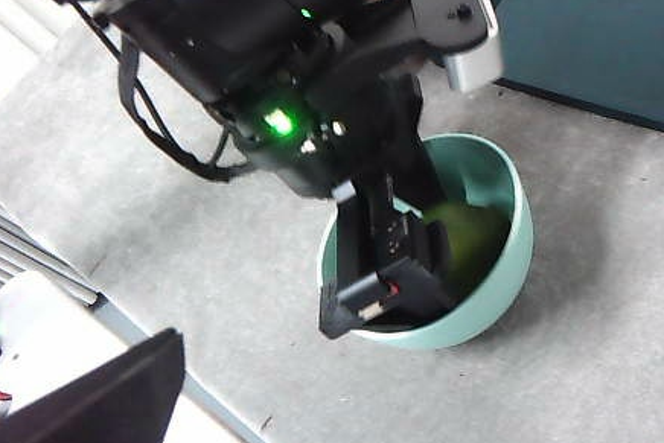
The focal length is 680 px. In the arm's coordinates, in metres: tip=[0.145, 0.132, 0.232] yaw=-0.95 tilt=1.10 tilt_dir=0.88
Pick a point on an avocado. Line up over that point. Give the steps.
Avocado: pixel (462, 239)
Where the gripper would land: below the image
Gap right in the image ≈ -0.061 m
Gap up in the image ≈ 0.132 m
Image right, in the arm's axes = (cos(yaw), sin(yaw)) = (cos(-0.95), sin(-0.95)) = (0.582, -0.813)
Image up, in the arm's axes = (-sin(yaw), cos(yaw)) = (0.813, 0.582)
Move = gap right * image right + gap up * image up = -0.061 * (0.582, -0.813) + 0.132 * (0.813, 0.582) = (0.072, 0.126) m
Target = tip + move = (0.145, 0.132) + (0.072, 0.126) = (0.217, 0.258) m
Length of the move = sqrt(0.072^2 + 0.126^2) = 0.145 m
Already lined up (within 0.02 m)? 0.145 >= 0.02, so no
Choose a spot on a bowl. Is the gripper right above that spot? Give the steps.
Bowl: pixel (498, 279)
Where the gripper would land: below the image
Gap right in the image ≈ -0.041 m
Gap up in the image ≈ 0.101 m
Image right, in the arm's axes = (cos(yaw), sin(yaw)) = (cos(-0.95), sin(-0.95)) = (0.582, -0.813)
Image up, in the arm's axes = (-sin(yaw), cos(yaw)) = (0.813, 0.582)
Move = gap right * image right + gap up * image up = -0.041 * (0.582, -0.813) + 0.101 * (0.813, 0.582) = (0.058, 0.092) m
Target = tip + move = (0.145, 0.132) + (0.058, 0.092) = (0.203, 0.224) m
Length of the move = sqrt(0.058^2 + 0.092^2) = 0.109 m
Lined up (within 0.02 m)? 0.109 >= 0.02, so no
